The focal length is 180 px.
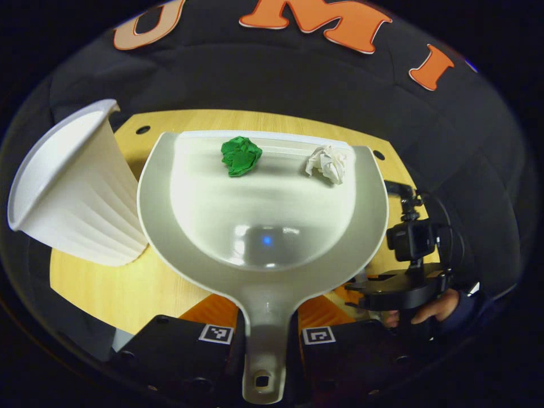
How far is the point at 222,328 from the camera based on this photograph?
0.204 feet

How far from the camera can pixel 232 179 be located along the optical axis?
17.2 centimetres

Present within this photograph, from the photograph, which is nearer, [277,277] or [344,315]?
[344,315]

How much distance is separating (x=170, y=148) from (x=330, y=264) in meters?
0.195

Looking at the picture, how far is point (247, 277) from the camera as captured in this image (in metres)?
0.127

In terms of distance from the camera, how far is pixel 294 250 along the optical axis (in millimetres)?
154

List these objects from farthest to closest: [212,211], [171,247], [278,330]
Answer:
[212,211], [171,247], [278,330]

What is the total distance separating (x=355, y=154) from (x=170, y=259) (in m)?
0.209

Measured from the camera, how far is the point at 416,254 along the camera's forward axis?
0.570 feet

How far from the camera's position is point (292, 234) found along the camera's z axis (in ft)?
0.527

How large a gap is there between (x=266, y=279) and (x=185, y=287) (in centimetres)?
19.7

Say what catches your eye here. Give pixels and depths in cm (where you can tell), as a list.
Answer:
- dustpan [266, 226]: 16.2 cm
- white paper wad [327, 164]
- white garbage bin [79, 193]
- green paper wad [241, 156]

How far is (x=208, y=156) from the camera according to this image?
0.173 metres

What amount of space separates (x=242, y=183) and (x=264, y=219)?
44 mm

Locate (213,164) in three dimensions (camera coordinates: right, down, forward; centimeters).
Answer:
(-5.8, -4.6, 17.3)

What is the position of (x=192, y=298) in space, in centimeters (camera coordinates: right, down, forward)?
(-12.4, 17.0, 23.0)

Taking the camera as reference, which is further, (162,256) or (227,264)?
(227,264)

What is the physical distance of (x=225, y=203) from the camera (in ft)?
0.543
